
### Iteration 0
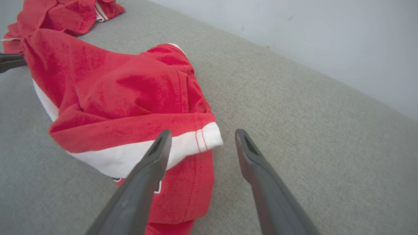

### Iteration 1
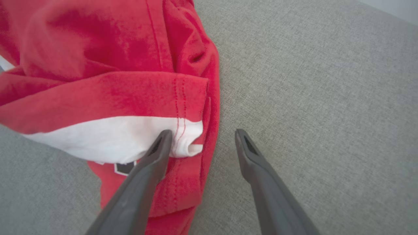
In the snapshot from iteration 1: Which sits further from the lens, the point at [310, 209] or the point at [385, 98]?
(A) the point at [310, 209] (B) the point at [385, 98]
(B) the point at [385, 98]

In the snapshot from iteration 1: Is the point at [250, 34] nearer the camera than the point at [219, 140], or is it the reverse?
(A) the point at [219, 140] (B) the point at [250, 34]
(A) the point at [219, 140]

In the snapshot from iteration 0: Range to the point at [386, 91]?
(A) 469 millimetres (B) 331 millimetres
(B) 331 millimetres

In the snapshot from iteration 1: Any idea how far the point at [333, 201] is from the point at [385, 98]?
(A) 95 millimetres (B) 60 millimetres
(A) 95 millimetres

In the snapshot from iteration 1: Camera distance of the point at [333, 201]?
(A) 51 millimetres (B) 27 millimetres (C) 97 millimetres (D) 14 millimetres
(C) 97 millimetres

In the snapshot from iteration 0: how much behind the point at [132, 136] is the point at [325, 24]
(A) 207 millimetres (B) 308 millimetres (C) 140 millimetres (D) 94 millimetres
(A) 207 millimetres

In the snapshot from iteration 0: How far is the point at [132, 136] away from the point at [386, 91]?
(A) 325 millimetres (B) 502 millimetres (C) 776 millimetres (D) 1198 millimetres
(B) 502 millimetres

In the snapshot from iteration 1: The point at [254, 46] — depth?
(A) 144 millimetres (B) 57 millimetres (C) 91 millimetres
(A) 144 millimetres

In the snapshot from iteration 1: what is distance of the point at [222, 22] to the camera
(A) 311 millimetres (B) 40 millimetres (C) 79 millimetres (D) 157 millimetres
(D) 157 millimetres

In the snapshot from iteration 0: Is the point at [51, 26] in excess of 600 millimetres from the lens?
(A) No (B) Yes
(A) No

